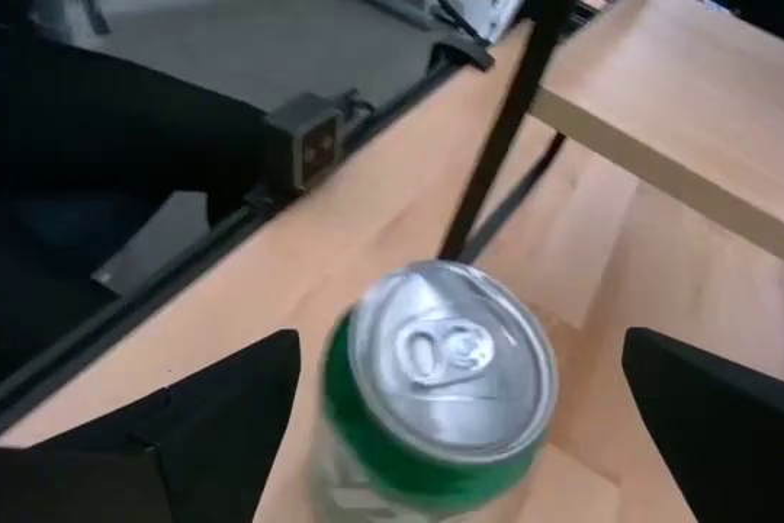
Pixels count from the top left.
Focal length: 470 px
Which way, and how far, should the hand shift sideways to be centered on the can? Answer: 0.7 cm left
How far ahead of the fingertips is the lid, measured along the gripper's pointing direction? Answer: ~0.8 cm
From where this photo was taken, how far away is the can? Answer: ~11.1 cm
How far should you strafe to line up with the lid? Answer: 0.4 cm left
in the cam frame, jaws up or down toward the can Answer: down
